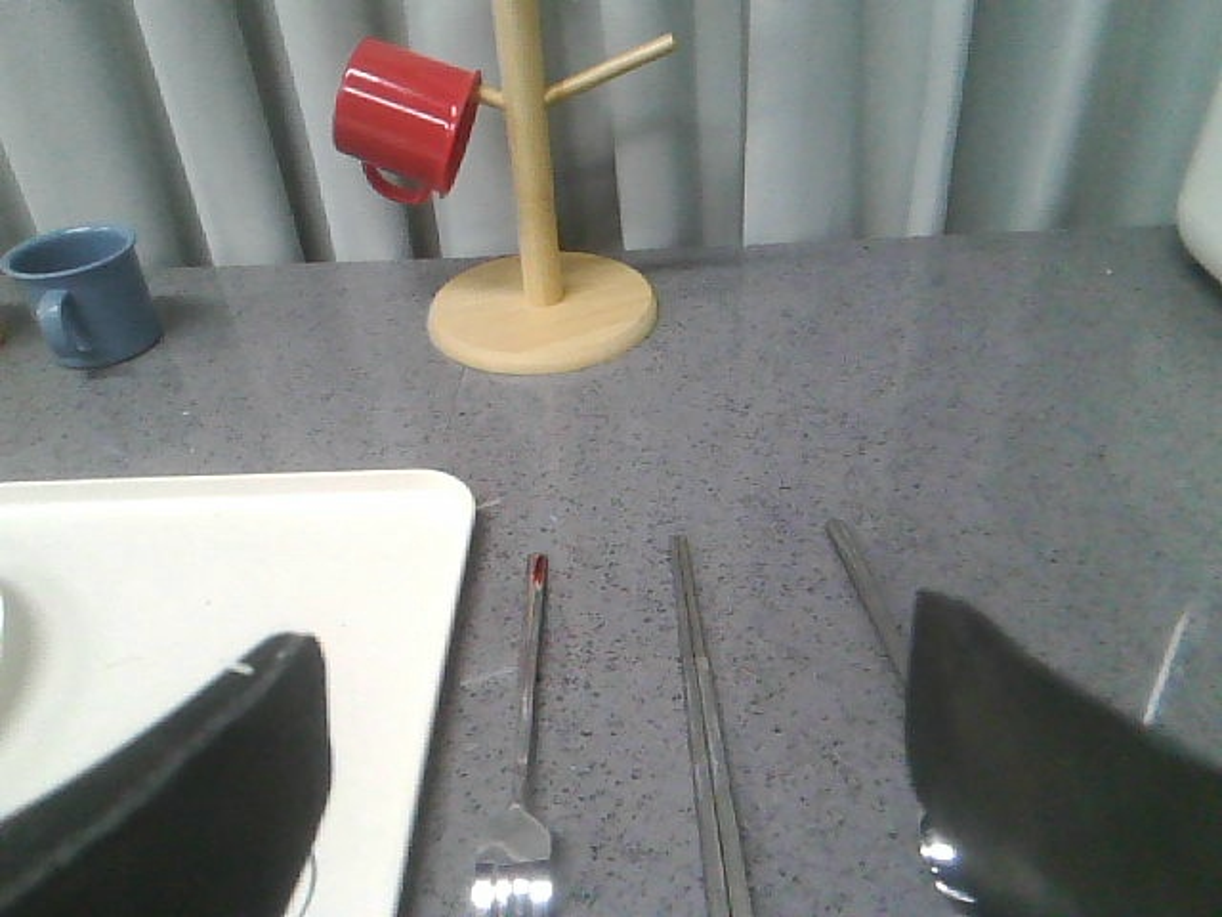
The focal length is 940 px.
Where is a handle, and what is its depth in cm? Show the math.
Pixel: (52, 310)
Edge pixels: (47, 291), (74, 356)
Size in the image = √((74 − 47)² + (356 − 291)²) = 70 px
Physical size ≈ 4.2 cm
Depth = focal length × physical size / size in the image = 940 × 4.2 / 70 = 56.4 cm
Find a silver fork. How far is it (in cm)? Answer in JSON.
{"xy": [510, 883], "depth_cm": 30.5}
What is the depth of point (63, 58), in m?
0.64
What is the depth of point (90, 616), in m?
0.41
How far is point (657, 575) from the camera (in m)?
0.42
